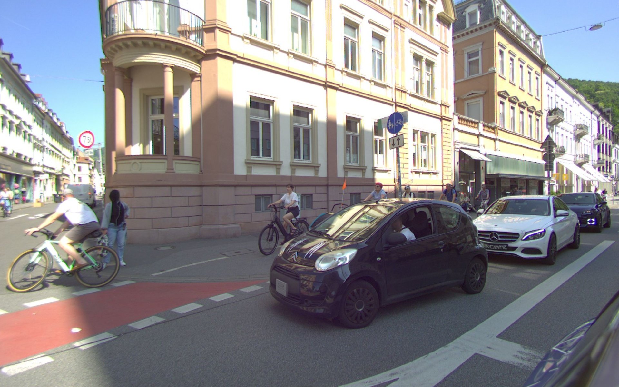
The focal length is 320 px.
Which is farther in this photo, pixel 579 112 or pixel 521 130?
pixel 579 112

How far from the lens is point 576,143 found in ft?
144

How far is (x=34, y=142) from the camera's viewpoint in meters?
39.9

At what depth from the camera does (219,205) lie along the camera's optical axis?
10256mm

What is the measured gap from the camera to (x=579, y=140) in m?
45.4

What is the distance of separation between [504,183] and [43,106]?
60.2 meters

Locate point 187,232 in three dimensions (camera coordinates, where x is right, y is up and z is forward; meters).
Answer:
(-3.61, -1.25, 9.81)

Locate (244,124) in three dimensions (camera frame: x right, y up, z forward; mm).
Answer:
(-2089, 2169, 11005)

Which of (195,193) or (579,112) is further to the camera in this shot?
(579,112)

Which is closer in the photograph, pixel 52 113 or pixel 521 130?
pixel 521 130

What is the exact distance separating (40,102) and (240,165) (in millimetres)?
50998

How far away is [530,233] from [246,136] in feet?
27.7

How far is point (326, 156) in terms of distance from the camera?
44.2 ft

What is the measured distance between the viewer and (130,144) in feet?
35.6

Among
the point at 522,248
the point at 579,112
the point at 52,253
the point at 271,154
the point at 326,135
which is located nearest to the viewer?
the point at 52,253

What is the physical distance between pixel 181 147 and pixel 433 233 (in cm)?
858

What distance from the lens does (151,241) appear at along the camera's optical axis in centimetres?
928

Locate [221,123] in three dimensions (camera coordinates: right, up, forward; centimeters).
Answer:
(-270, 207, 1035)

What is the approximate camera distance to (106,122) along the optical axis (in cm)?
1094

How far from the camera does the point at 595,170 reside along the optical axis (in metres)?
48.0

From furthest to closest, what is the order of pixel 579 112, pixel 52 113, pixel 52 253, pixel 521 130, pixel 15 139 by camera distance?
pixel 52 113 → pixel 579 112 → pixel 15 139 → pixel 521 130 → pixel 52 253

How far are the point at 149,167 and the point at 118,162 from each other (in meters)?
1.08

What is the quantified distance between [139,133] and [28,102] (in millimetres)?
38558
